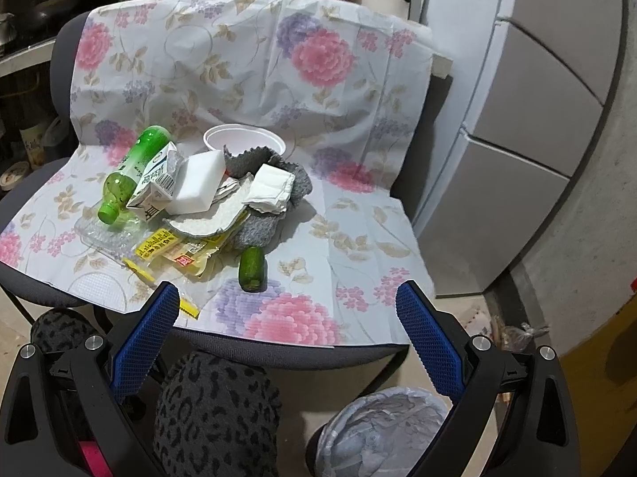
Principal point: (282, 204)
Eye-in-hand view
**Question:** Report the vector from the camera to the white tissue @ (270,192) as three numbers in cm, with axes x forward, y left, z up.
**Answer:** (36.8, 2.2, 2.2)

